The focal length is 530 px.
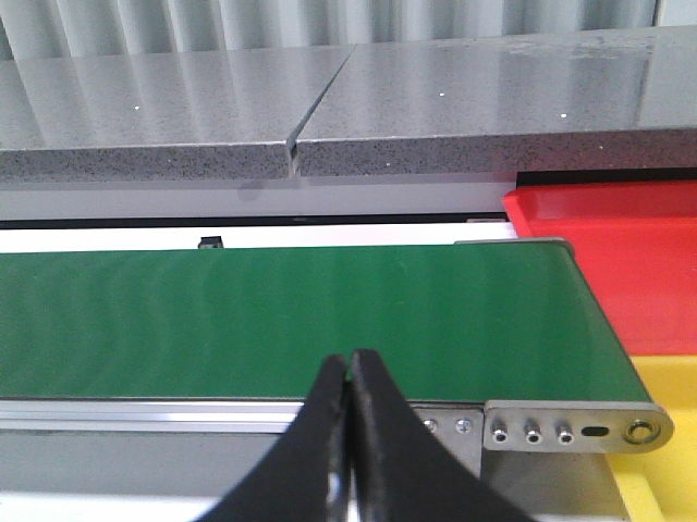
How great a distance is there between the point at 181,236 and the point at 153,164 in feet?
0.26

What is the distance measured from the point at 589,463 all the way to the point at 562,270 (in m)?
0.12

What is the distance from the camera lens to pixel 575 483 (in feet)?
0.88

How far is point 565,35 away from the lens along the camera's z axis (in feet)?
3.28

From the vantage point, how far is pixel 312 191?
1.839 feet

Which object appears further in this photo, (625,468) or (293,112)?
(293,112)

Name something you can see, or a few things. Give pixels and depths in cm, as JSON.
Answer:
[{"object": "red plastic tray", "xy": [610, 249], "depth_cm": 49.0}, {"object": "yellow plastic tray", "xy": [664, 468], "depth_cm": 29.1}]

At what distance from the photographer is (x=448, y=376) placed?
0.26 metres

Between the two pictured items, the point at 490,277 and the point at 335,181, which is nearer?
the point at 490,277

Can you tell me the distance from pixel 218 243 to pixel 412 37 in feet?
2.40

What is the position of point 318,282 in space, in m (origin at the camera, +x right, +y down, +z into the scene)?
(-0.017, 0.022, 0.342)

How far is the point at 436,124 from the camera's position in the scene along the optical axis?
1.767 feet

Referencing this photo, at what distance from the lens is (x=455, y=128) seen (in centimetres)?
52.3

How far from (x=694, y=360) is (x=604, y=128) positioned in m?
0.25

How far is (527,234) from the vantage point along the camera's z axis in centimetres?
46.3

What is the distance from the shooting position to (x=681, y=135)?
1.568 feet

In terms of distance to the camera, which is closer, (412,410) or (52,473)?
(412,410)

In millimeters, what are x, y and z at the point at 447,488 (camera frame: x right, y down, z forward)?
(12, 29, 66)
